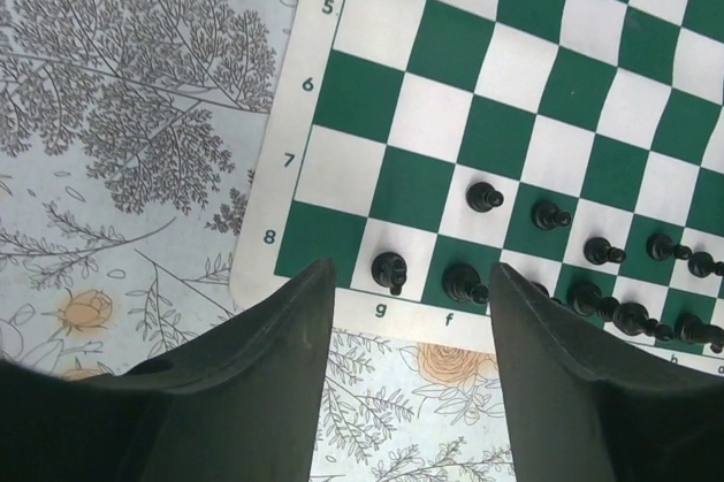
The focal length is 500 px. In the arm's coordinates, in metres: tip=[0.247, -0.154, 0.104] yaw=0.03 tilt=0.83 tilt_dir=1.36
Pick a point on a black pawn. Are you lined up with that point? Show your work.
Black pawn: pixel (549, 217)
Spot straight below the gripper: (365, 235)
Offset right in the picture ≈ 0.094 m
Offset up in the picture ≈ 0.008 m
Picture right, in the arm's axes = (cos(yaw), sin(yaw)) = (cos(0.03), sin(0.03)) = (1.000, 0.030)
Picture up, in the arm's axes = (-sin(yaw), cos(yaw)) = (-0.030, 1.000)
Move = offset right · picture right + offset up · picture up = 0.094 · (1.000, 0.030) + 0.008 · (-0.030, 1.000) = (0.094, 0.011) m
Goal = tip + move = (0.247, -0.154) + (0.094, 0.011) = (0.341, -0.143) m
Distance to move = √(0.094² + 0.011²) = 0.095 m
Lined up (within 0.02 m)? 0.095 ≥ 0.02, so no
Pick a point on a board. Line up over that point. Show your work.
Board: pixel (579, 68)
Spot straight below the gripper: (365, 235)
Offset right in the picture ≈ 0.116 m
Offset up in the picture ≈ 0.088 m
Picture right, in the arm's axes = (cos(yaw), sin(yaw)) = (cos(0.03), sin(0.03)) = (1.000, 0.030)
Picture up, in the arm's axes = (-sin(yaw), cos(yaw)) = (-0.030, 1.000)
Move = offset right · picture right + offset up · picture up = 0.116 · (1.000, 0.030) + 0.088 · (-0.030, 1.000) = (0.113, 0.091) m
Goal = tip + move = (0.247, -0.154) + (0.113, 0.091) = (0.360, -0.063) m
Distance to move = √(0.113² + 0.091²) = 0.145 m
Already lined up (within 0.02 m)? 0.145 ≥ 0.02, so no
